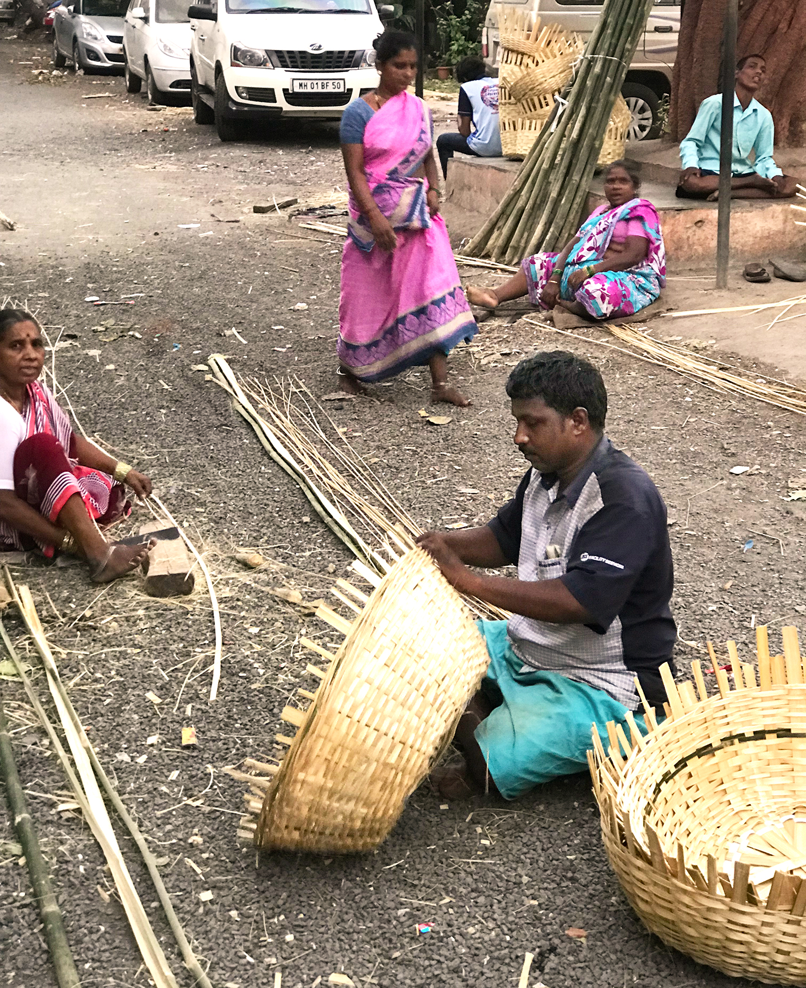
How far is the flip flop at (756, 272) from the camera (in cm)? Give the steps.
Edges: (742, 275), (769, 276)
Actual size ≈ 16.1 cm
Apparent size = sqrt((769 - 742)^2 + (276 - 275)^2) = 27 px
Focal length ≈ 1170 px
Depth = focal length * actual size / apparent size = 1170 * 16.1 / 27 = 697.7 cm
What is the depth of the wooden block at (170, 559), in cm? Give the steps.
Edges: (155, 524), (155, 596)
Actual size ≈ 22.8 cm
Apparent size = 596 - 524 = 72 px
Depth = focal length * actual size / apparent size = 1170 * 22.8 / 72 = 370.5 cm
